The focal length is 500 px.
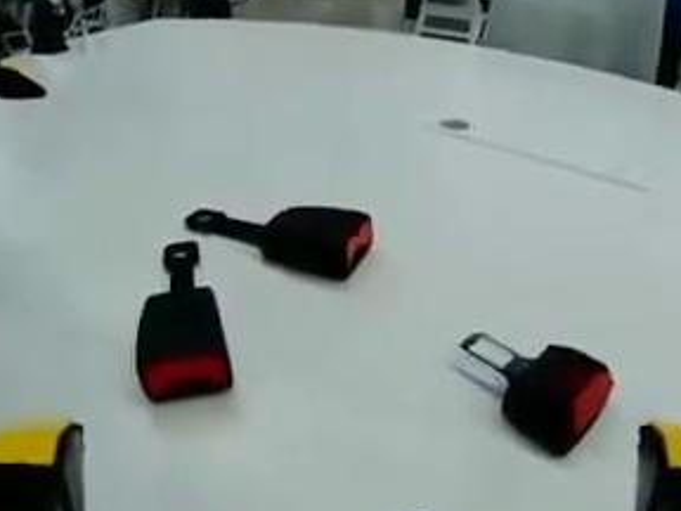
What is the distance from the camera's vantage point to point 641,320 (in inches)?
11.64

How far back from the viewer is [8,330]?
0.28 meters

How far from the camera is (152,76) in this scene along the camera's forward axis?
86.5cm

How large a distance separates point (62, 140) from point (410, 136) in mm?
454

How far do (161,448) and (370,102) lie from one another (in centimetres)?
56.9

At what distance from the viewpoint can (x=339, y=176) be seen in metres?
0.48

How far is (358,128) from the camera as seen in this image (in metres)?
0.59

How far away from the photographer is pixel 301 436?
233 millimetres

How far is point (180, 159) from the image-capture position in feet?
1.69

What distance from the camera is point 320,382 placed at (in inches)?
10.39

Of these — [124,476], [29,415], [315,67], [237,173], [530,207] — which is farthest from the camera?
[315,67]

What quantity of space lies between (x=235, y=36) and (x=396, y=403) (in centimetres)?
118.8

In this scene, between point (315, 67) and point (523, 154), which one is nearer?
point (523, 154)

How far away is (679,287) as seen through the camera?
1.060 feet

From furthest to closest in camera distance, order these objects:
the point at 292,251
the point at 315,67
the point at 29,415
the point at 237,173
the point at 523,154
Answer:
1. the point at 315,67
2. the point at 523,154
3. the point at 237,173
4. the point at 292,251
5. the point at 29,415

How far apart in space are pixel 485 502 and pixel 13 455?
0.625 feet

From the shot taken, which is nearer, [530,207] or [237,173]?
[530,207]

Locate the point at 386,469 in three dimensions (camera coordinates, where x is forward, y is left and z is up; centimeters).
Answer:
(21.8, -2.1, -10.0)

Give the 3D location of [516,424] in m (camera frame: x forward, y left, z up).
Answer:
(0.229, -0.087, -0.086)

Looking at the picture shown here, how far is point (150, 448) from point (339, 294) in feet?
0.52

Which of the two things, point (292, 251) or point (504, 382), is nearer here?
point (504, 382)

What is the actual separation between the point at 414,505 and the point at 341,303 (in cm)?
14.5

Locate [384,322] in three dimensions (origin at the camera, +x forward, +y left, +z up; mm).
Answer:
(304, -27, -41)
